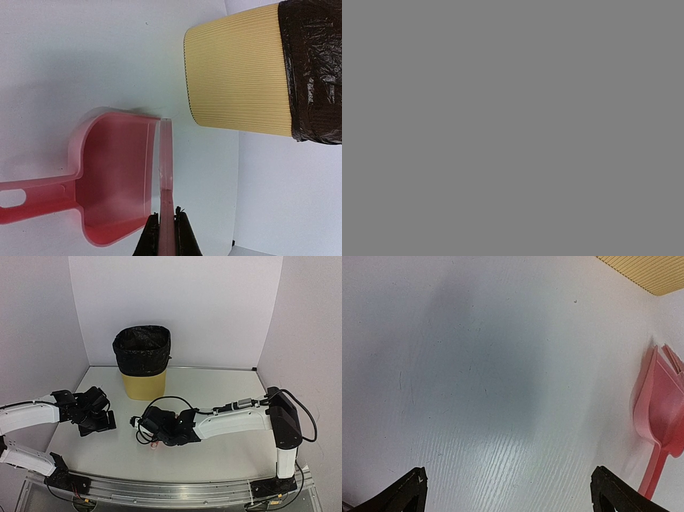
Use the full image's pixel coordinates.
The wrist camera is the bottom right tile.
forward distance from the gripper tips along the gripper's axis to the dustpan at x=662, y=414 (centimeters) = 12.2
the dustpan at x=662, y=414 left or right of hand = right
